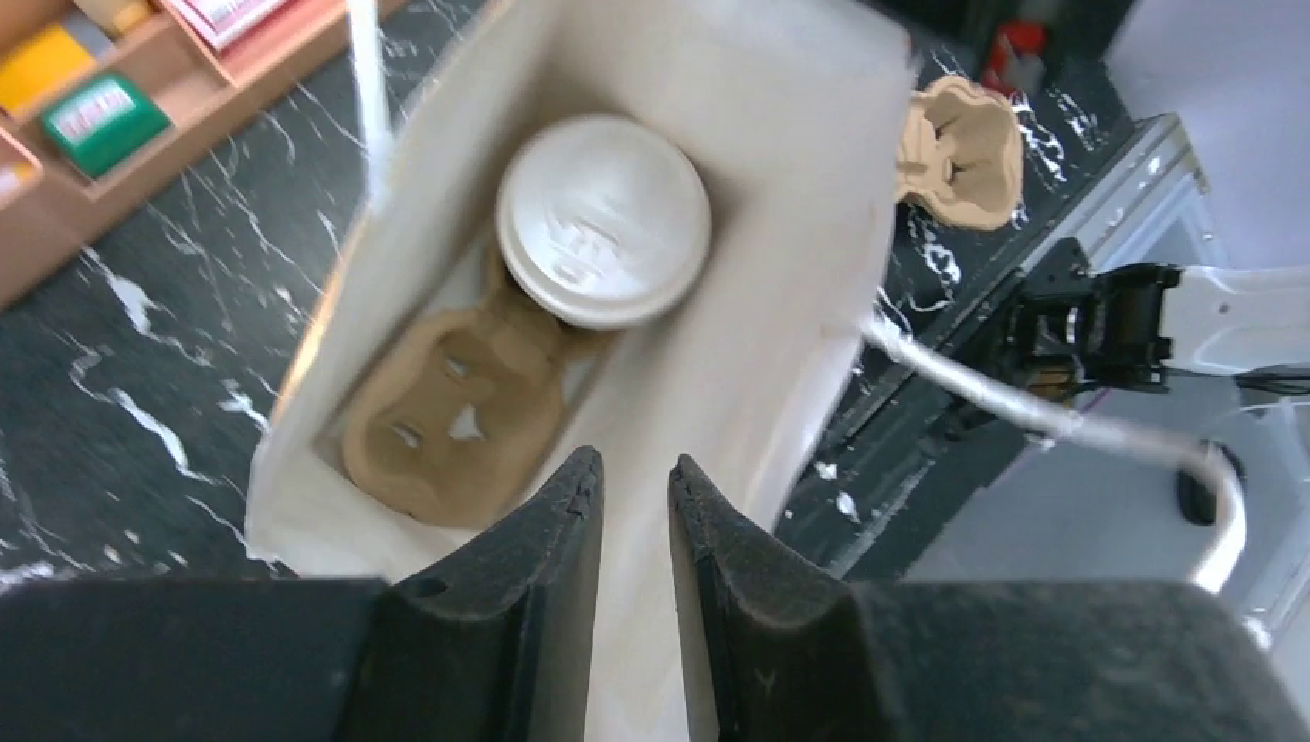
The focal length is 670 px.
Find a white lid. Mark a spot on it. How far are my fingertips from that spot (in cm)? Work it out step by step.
Where the fingertips would meet: at (632, 457), depth ≈ 14.9 cm
White lid: at (603, 204), depth ≈ 28.4 cm
Forward = object depth - fingertip depth = 28.4 - 14.9 = 13.5 cm
Right of the fingertips ≈ -1.5 cm
Down from the fingertips ≈ -9.1 cm
Distance = √(forward² + right² + down²) = √(13.5² + (-1.5)² + (-9.1)²) = 16.3 cm
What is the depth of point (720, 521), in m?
0.099
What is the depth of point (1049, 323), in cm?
53.0
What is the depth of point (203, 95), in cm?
32.8
